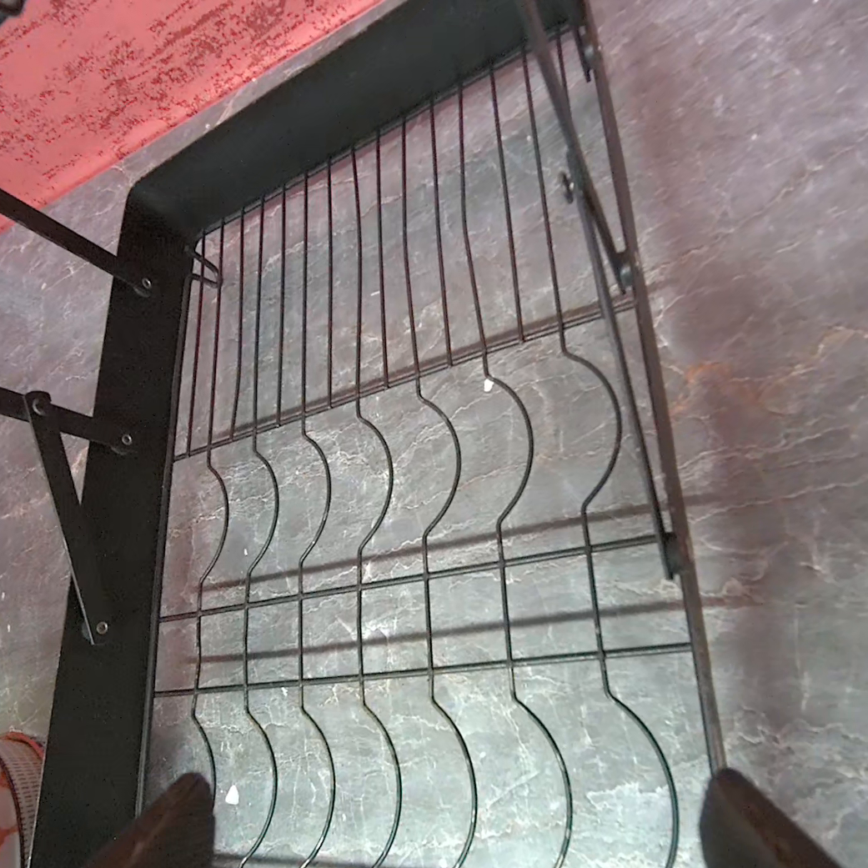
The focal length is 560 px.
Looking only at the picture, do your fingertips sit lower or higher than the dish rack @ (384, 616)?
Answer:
Lower.
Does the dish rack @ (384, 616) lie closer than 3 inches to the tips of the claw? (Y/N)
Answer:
N.
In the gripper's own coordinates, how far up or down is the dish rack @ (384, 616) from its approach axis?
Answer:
Down: 3.1 inches.
